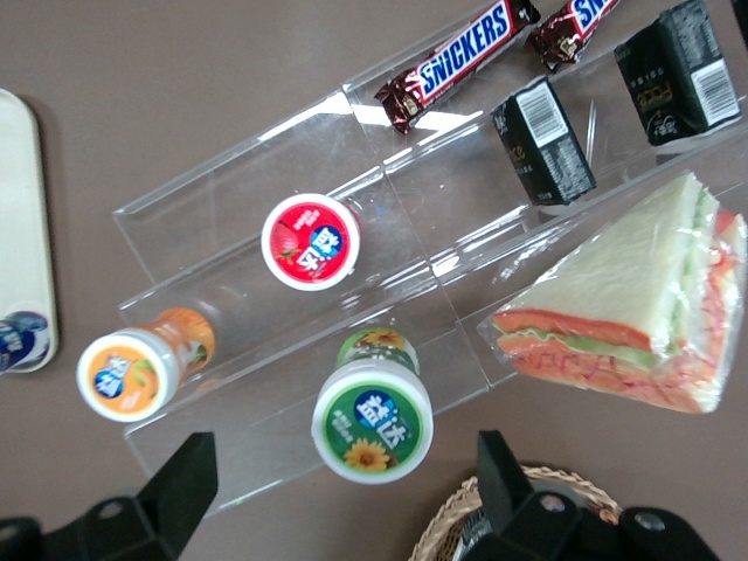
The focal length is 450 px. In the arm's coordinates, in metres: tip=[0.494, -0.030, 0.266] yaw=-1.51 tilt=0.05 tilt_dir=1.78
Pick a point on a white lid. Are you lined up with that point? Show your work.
White lid: pixel (372, 418)
Where the gripper would land: (362, 387)
Error right in the picture ≈ 0.004 m
Error up in the picture ≈ -0.014 m
Picture right, in the arm's axes = (cos(yaw), sin(yaw)) = (cos(-1.51), sin(-1.51)) = (0.061, -0.998)
Picture up, in the arm's axes = (-sin(yaw), cos(yaw)) = (0.998, 0.061)
Move = error right × picture right + error up × picture up = 0.004 × (0.061, -0.998) + (-0.014) × (0.998, 0.061) = (-0.014, -0.005) m
Goal = tip + move = (0.494, -0.030) + (-0.014, -0.005) = (0.480, -0.035) m
Length of the move = √((-0.014)² + (-0.005)²) = 0.015 m
Lined up (within 0.02 m)? 0.015 < 0.02, so yes
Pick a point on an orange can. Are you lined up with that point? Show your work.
Orange can: pixel (132, 372)
Where the gripper would land: (362, 387)
Error right in the picture ≈ -0.143 m
Error up in the picture ≈ -0.012 m (as if seen from straight overhead; perspective puts the point's pixel above the landing spot)
Picture right, in the arm's axes = (cos(yaw), sin(yaw)) = (cos(-1.51), sin(-1.51)) = (0.061, -0.998)
Picture up, in the arm's axes = (-sin(yaw), cos(yaw)) = (0.998, 0.061)
Move = error right × picture right + error up × picture up = -0.143 × (0.061, -0.998) + (-0.012) × (0.998, 0.061) = (-0.021, 0.142) m
Goal = tip + move = (0.494, -0.030) + (-0.021, 0.142) = (0.473, 0.112) m
Length of the move = √((-0.021)² + 0.142²) = 0.144 m
Lined up (within 0.02 m)? 0.144 ≥ 0.02, so no
